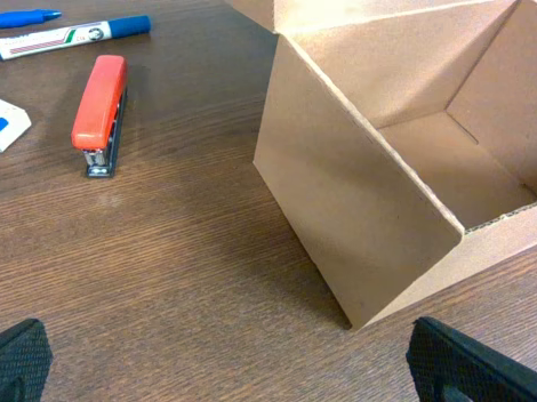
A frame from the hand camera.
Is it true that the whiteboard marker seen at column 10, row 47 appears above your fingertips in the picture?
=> Yes.
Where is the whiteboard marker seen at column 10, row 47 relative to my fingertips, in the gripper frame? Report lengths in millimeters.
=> You'd move 182mm left, 57mm up and 256mm forward.
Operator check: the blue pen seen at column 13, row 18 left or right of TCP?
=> Left, judging by the image.
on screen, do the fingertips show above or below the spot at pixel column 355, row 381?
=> The fingertips appear above the spot at pixel column 355, row 381 in the picture.
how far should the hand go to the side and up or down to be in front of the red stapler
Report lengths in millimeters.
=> 81mm left and 18mm up should do it.
